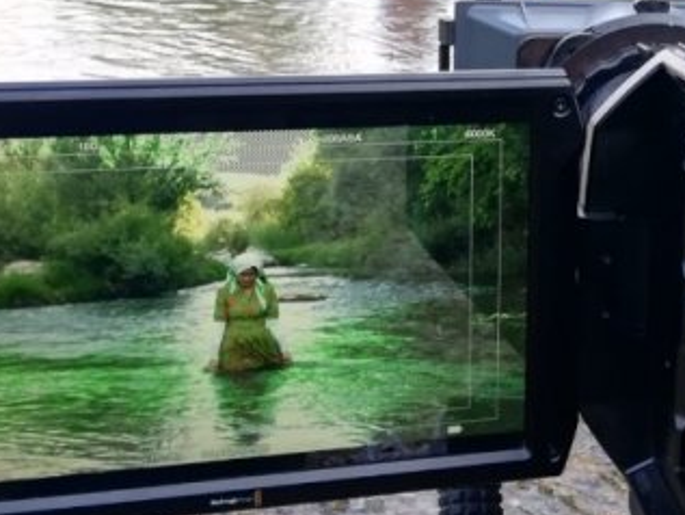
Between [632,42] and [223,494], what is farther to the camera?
[632,42]

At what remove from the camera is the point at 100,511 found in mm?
1799

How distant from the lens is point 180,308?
191 centimetres

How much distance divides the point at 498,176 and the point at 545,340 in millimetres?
234

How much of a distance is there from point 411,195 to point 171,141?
33 cm

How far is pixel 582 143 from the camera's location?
67.5 inches

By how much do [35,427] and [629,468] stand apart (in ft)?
2.48

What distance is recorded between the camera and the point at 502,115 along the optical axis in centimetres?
171

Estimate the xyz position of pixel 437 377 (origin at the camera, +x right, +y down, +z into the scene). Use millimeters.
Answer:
(128, 160, 1885)

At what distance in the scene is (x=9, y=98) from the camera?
1616 mm

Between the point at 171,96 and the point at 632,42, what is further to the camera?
the point at 632,42

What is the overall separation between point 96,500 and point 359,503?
1.58 meters

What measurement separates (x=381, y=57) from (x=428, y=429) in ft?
26.0

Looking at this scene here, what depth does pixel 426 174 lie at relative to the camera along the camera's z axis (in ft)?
5.86

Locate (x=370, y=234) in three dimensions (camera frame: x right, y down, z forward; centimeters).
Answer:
(4, -3, 194)

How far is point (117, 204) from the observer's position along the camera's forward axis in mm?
1772

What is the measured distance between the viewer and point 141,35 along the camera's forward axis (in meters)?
10.3

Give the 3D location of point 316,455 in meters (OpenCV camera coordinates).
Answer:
(-0.03, 0.26, 1.87)

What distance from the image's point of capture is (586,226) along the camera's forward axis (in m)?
1.76

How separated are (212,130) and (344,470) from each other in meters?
0.49
